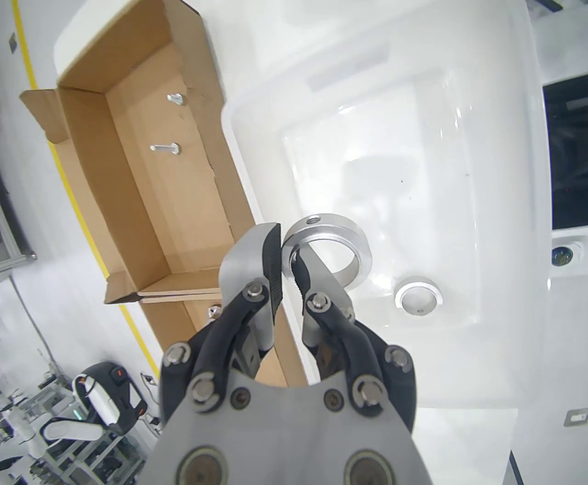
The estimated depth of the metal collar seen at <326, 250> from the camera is 0.276 meters.
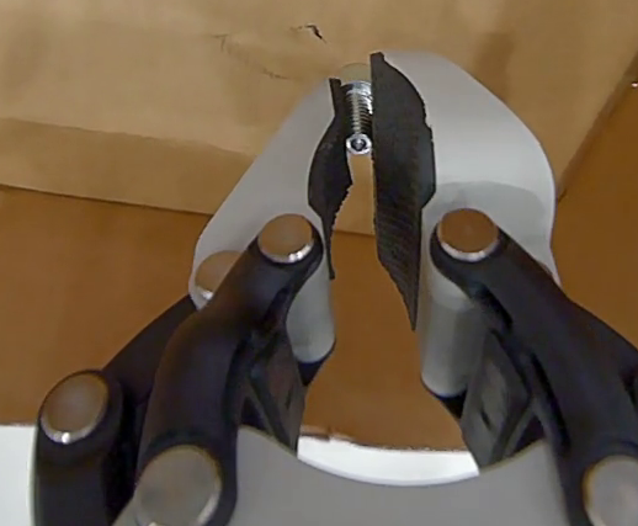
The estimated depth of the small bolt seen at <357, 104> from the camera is 0.123 meters.
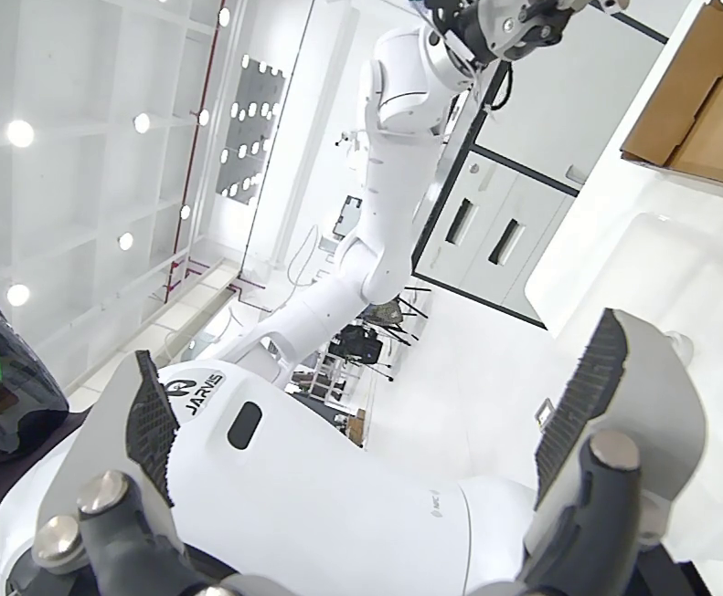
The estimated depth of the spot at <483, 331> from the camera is 3.306 meters.
